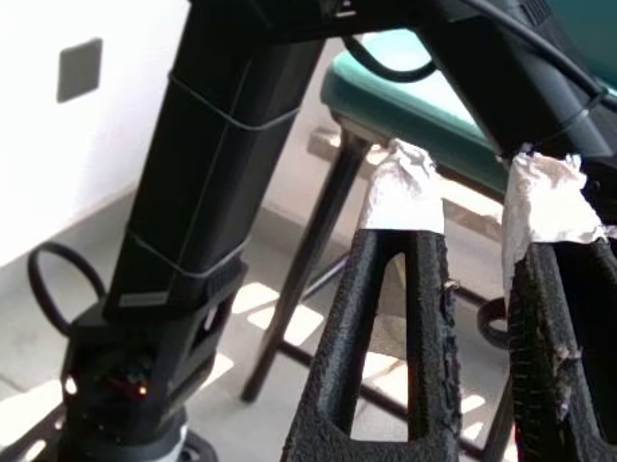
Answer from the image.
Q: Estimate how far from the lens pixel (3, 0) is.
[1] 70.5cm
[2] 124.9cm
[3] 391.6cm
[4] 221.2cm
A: 2
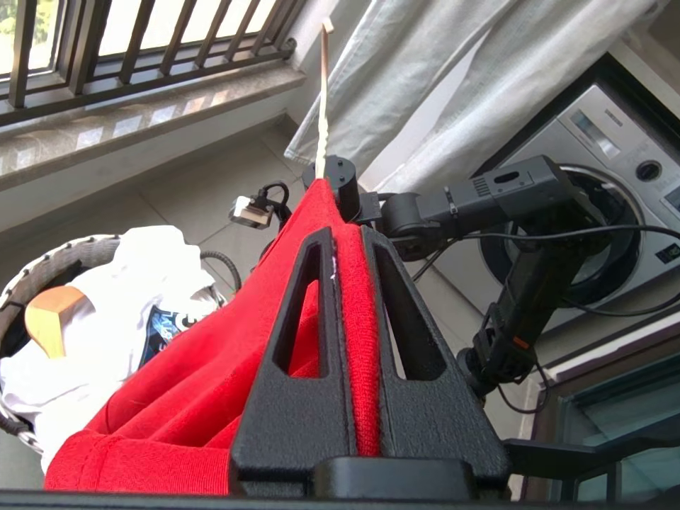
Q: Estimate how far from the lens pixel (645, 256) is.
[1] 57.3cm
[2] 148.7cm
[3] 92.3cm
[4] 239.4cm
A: 2
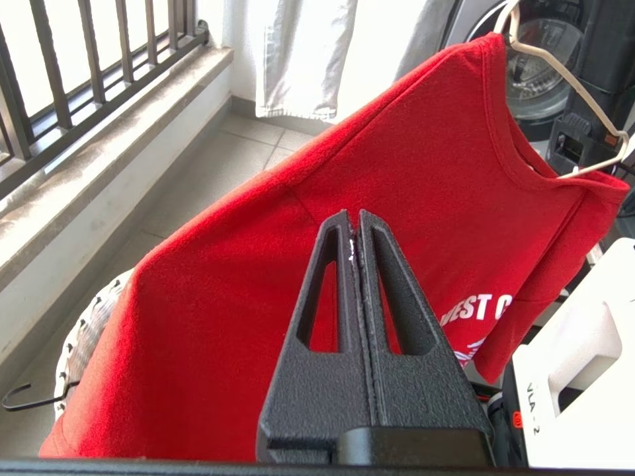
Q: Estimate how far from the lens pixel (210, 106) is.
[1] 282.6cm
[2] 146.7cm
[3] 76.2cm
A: 2
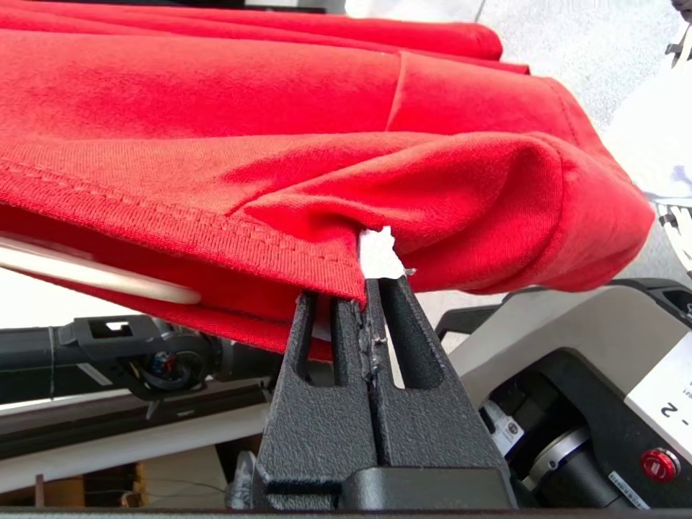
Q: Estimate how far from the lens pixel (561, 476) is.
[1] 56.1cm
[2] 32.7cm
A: 1
